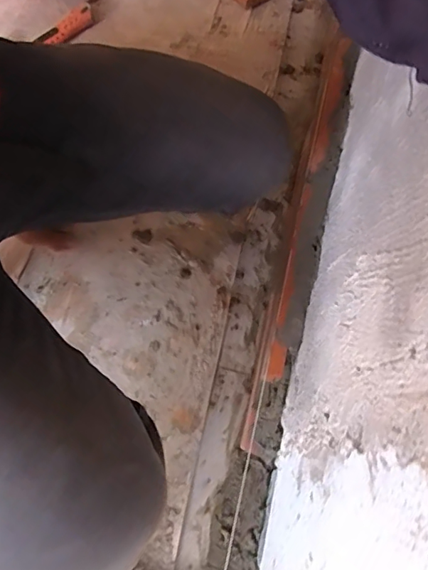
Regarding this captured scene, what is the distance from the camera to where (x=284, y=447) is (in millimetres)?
513

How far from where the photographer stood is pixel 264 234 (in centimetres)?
71.6

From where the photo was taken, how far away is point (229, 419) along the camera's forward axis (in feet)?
2.141

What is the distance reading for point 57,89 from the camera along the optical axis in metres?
0.434

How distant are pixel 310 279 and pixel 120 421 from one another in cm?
28.7

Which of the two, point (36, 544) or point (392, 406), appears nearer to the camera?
point (392, 406)

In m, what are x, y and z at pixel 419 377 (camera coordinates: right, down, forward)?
(0.091, 0.041, 0.225)

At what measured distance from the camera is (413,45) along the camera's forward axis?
0.521 feet

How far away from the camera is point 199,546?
615 millimetres

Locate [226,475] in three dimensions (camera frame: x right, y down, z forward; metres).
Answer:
(0.015, 0.233, 0.627)

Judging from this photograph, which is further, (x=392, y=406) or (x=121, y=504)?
(x=121, y=504)

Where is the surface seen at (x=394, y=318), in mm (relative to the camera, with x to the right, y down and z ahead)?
(97, 17, 267)

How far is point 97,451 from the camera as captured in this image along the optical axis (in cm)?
32.2

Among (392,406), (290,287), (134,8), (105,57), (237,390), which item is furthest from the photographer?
(134,8)

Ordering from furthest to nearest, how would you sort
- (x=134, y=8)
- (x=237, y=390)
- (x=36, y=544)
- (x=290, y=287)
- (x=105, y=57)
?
(x=134, y=8) → (x=237, y=390) → (x=290, y=287) → (x=105, y=57) → (x=36, y=544)

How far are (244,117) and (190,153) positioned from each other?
0.067m

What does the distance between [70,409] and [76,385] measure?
20 mm

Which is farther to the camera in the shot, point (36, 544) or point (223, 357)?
point (223, 357)

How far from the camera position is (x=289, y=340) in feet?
1.790

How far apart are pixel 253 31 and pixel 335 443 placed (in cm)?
70.2

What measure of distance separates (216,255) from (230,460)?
0.879 feet

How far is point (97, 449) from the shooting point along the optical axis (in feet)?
1.057

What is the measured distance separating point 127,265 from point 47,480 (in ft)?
1.347
